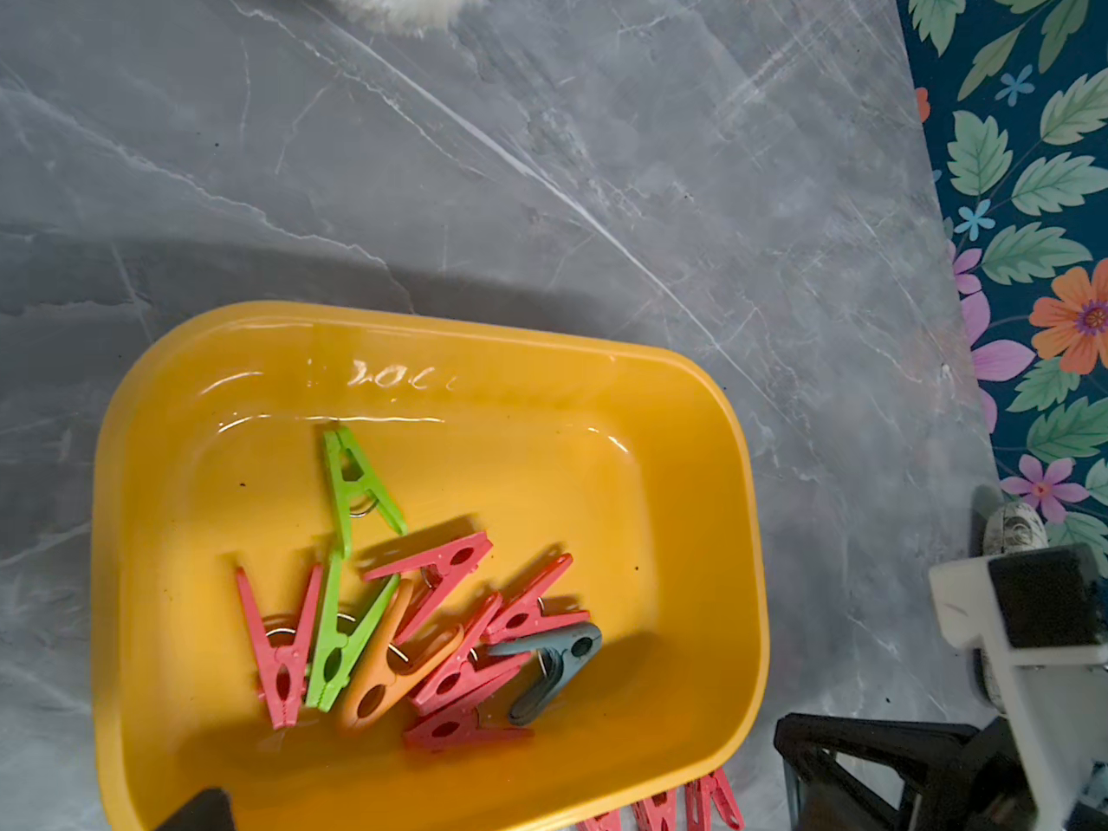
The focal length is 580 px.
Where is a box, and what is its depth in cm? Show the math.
Location: (443, 330)
Edge pixels: (92, 622), (763, 696)
Apparent span = √((763 − 92)² + (696 − 622)²) = 675 px
Real span ≈ 23.8 cm
Depth = focal length × real span ÷ apparent span = 580 × 23.8 ÷ 675 = 20.5 cm
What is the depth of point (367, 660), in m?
0.224
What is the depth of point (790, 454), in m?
0.382
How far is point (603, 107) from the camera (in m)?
0.344
